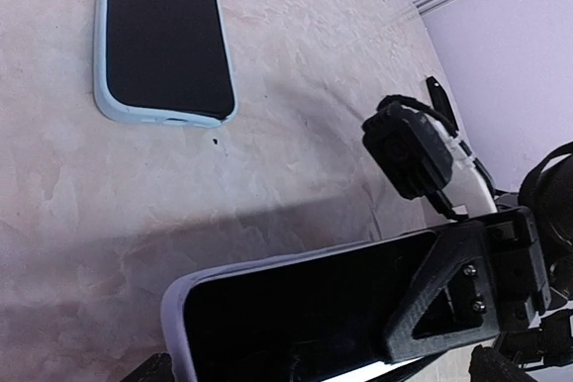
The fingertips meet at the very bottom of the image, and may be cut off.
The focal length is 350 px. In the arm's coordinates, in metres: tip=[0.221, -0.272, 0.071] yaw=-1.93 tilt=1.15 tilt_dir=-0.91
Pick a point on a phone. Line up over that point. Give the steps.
Phone: pixel (161, 52)
Going straight down, the gripper lands at: (267, 371)
Offset right in the image ≈ -0.052 m
Offset up in the image ≈ 0.131 m
Image right, in the arm's axes = (cos(yaw), sin(yaw)) = (cos(-1.93), sin(-1.93)) = (-0.352, -0.936)
Image up, in the arm's axes = (-sin(yaw), cos(yaw)) = (0.936, -0.352)
Move = offset right × image right + offset up × image up = -0.052 × (-0.352, -0.936) + 0.131 × (0.936, -0.352) = (0.141, 0.003) m
Target = tip + move = (0.221, -0.272) + (0.141, 0.003) = (0.362, -0.269) m
Length of the move = √(0.141² + 0.003²) = 0.141 m
Lined up before the move (within 0.02 m)? 0.141 ≥ 0.02, so no
